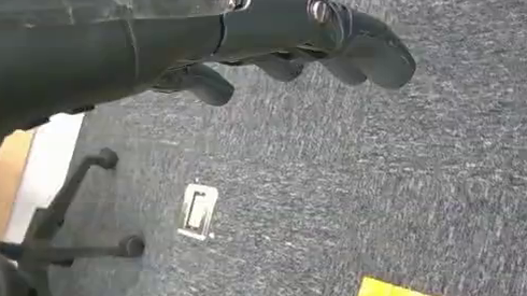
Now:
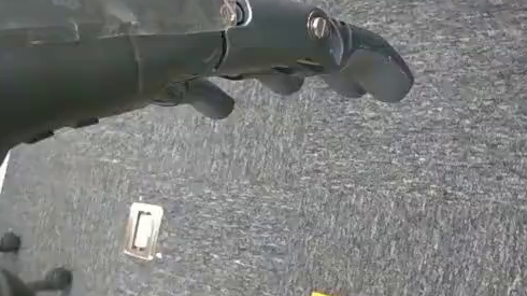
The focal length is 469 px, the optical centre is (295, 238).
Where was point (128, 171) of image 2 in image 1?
[186, 153]
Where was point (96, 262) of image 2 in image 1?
[150, 240]
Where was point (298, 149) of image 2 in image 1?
[356, 131]
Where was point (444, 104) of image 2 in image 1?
[515, 86]
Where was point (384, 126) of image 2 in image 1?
[448, 108]
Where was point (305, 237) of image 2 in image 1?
[359, 221]
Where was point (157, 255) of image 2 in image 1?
[210, 235]
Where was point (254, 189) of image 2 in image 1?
[309, 172]
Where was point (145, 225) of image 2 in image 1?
[200, 205]
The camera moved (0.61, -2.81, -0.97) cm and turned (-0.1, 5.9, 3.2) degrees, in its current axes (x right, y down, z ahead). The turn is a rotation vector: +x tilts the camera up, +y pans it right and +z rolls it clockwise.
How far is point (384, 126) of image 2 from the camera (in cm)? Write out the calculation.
Match in image 1: (448, 108)
Lens distortion: small
Corrected for the turn = (448, 108) rotated by (0.1, -5.9, -3.2) degrees = (389, 104)
Shift in y = 104 - 126 = -22 px
Pixels from centre = 104 - 238 = -134 px
Depth = (focal length * move down - pixels from centre * move ahead) / shift = (469 * (-2.81) - (-134) * (-0.97)) / (-22) = (-1317.89 - 129.98) / (-22) = -1447.87 / (-22) = 65.8 cm
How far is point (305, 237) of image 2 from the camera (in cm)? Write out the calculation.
Match in image 1: (359, 221)
Lens distortion: small
Corrected for the turn = (359, 221) rotated by (0.1, -5.9, -3.2) degrees = (309, 218)
Shift in y = 218 - 237 = -19 px
Pixels from centre = 218 - 238 = -20 px
Depth = (focal length * move down - pixels from centre * move ahead) / shift = (469 * (-2.81) - (-20) * (-0.97)) / (-19) = (-1317.89 - 19.4) / (-19) = -1337.29 / (-19) = 70.4 cm
